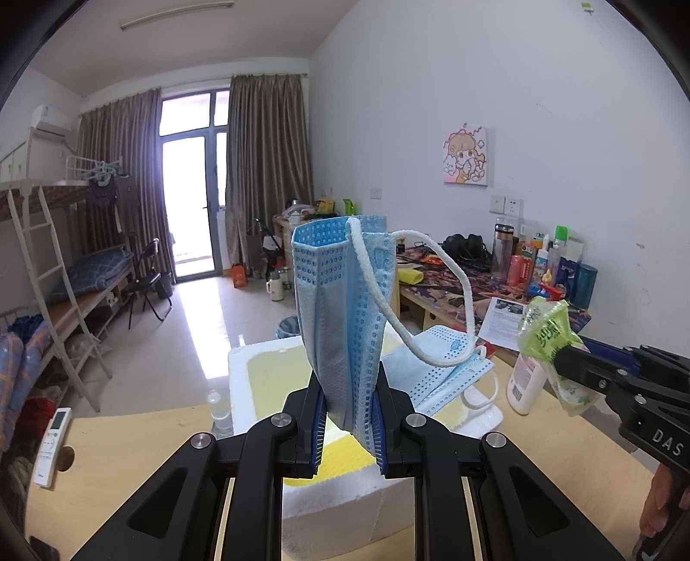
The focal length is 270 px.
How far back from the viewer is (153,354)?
162.5 centimetres

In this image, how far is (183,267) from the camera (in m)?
3.105

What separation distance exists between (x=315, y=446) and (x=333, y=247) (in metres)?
0.059

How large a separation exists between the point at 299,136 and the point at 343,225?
3.609 metres

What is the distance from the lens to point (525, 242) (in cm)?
85.9

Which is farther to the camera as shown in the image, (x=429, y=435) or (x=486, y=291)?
(x=486, y=291)

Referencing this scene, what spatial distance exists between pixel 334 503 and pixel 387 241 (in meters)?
0.125

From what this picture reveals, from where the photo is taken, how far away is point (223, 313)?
2.299 meters

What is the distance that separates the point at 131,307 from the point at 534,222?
3.147 m

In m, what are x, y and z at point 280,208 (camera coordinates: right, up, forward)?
(-0.850, 1.172, 3.197)

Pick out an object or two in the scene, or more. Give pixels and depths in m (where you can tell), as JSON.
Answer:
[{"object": "worktop", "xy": [130, 449]}, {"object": "blue mask", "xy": [341, 311], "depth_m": 0.079}, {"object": "white foam box", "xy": [345, 496], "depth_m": 0.109}]

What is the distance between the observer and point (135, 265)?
99.71 inches

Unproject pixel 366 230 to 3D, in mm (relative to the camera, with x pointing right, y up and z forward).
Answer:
(6, 21, 80)

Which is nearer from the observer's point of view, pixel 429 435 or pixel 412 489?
pixel 429 435

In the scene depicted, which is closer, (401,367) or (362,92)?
(401,367)

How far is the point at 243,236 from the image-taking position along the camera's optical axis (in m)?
3.038

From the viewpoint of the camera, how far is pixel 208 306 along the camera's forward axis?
7.953ft

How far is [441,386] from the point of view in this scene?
12.3 centimetres
